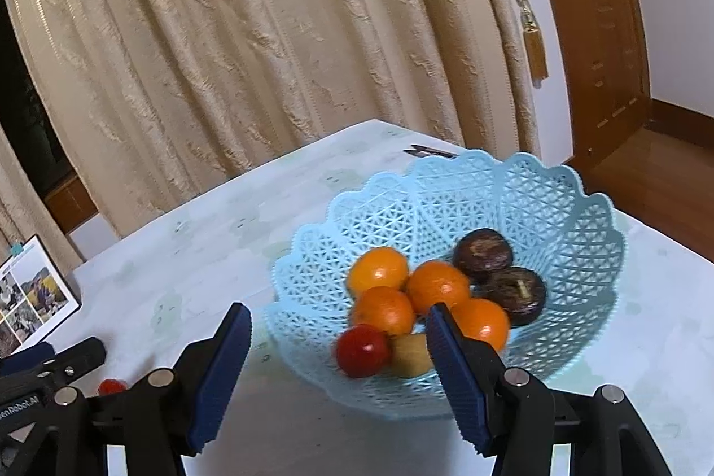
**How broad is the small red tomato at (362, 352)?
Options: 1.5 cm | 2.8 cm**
2.8 cm

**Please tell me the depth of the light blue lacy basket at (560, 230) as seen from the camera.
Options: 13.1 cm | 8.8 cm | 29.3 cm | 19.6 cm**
19.6 cm

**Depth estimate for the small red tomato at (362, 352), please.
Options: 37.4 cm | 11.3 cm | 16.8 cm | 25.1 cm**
16.8 cm

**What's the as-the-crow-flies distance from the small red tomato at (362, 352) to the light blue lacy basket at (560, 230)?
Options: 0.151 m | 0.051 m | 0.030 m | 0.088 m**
0.151 m

